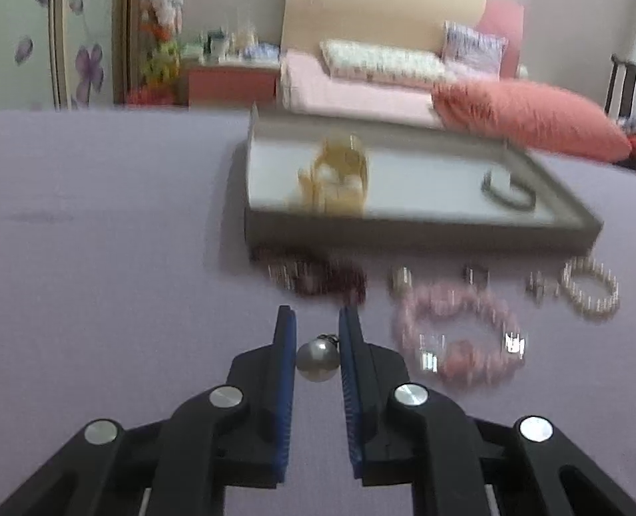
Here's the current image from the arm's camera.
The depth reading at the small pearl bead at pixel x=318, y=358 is 11.6 centimeters.
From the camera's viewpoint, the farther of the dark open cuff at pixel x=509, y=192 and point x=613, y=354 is the dark open cuff at pixel x=509, y=192.
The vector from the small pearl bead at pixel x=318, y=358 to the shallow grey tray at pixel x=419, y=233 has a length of 19.8 centimeters.
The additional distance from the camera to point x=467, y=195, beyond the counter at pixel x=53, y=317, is 18.9 centimeters.
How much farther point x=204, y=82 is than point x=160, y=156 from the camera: 144.9 centimeters.
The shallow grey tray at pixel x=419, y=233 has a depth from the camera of 29.3 centimeters.
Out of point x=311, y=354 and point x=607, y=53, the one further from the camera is point x=607, y=53.
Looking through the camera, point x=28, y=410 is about 15.7 centimeters away.
